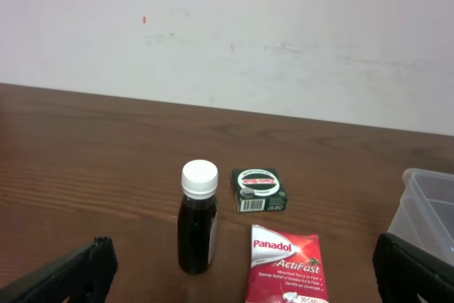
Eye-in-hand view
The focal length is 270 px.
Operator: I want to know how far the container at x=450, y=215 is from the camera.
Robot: It's roughly 31.3 cm from the lens.
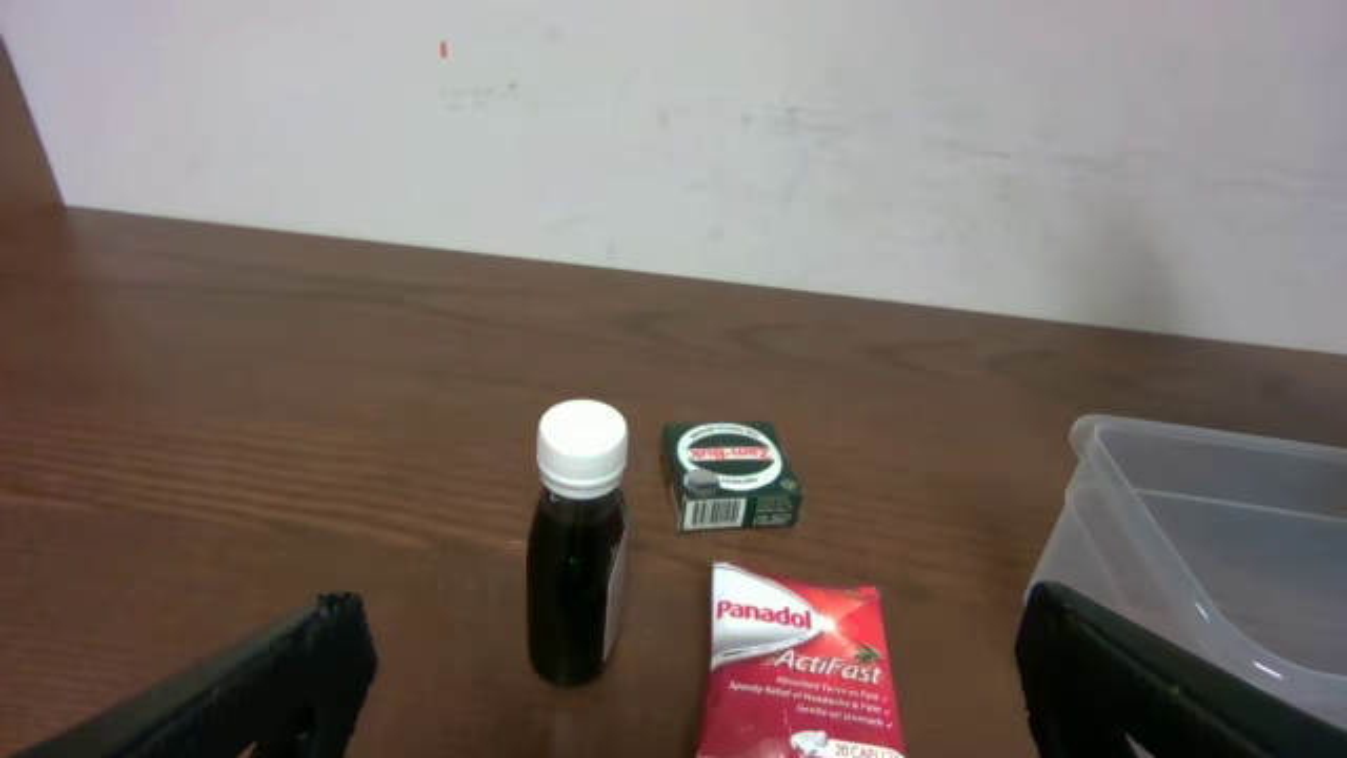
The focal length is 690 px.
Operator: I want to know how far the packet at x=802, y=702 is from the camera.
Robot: It's roughly 23.4 cm from the lens.
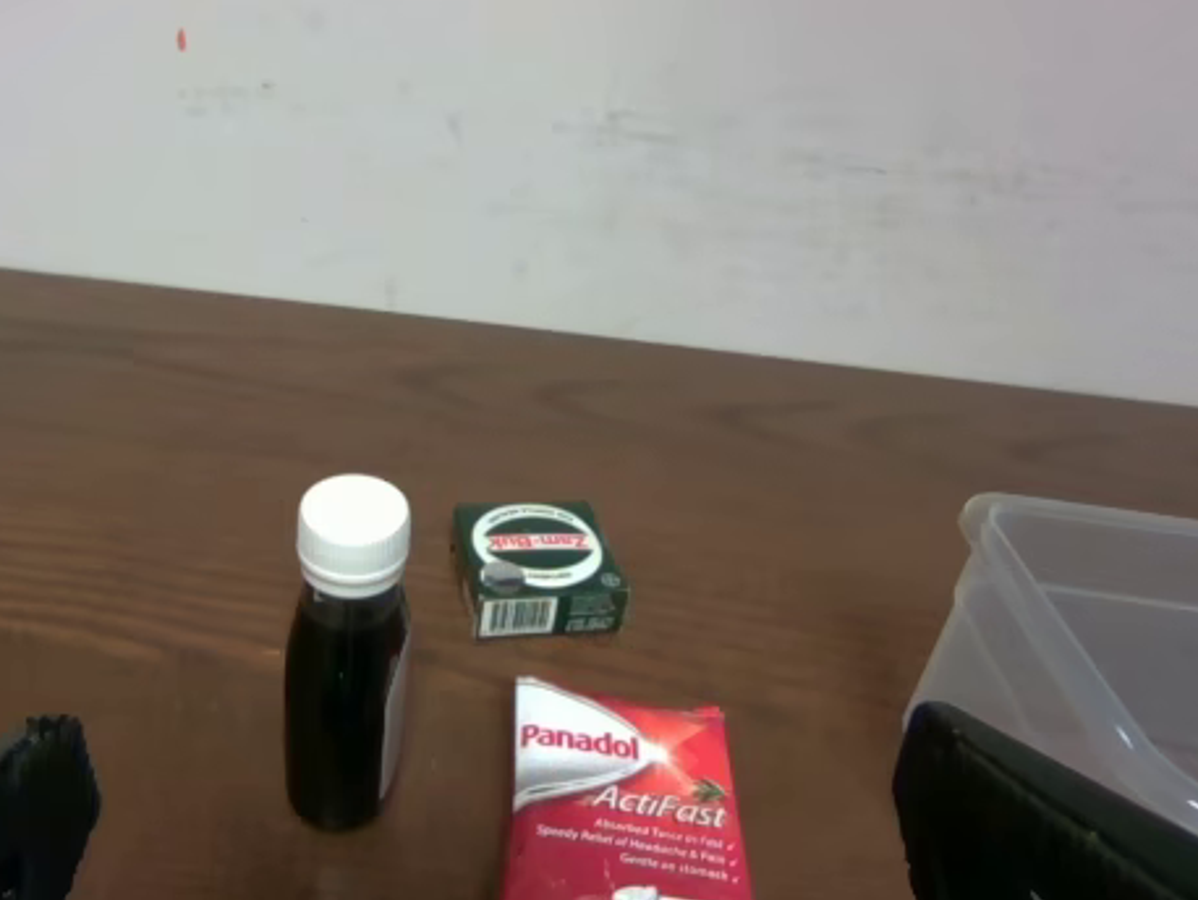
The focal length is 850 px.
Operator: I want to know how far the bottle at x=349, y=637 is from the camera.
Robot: It's roughly 22.8 cm from the lens.
